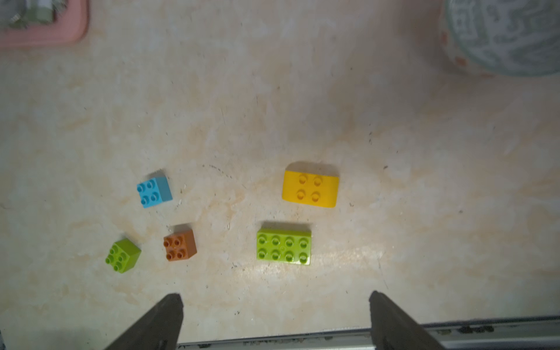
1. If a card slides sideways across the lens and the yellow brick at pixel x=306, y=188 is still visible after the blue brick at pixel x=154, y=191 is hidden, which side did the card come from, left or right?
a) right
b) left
b
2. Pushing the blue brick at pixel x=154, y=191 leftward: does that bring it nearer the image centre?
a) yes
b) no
b
